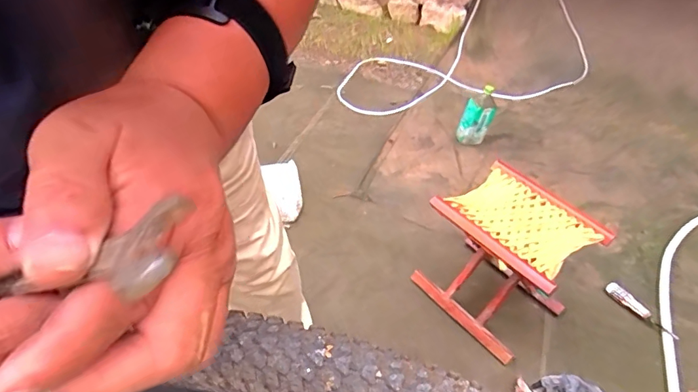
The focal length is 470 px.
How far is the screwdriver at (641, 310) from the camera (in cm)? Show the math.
Opposite edges: (607, 284), (678, 339)
Actual size across the view ≈ 23.5 cm
Apparent size = sqrt((678 - 607)^2 + (339 - 284)^2) = 90 px
Distance from the camera = focal length * actual size / apparent size = 470 * 23.5 / 90 = 122.7 cm
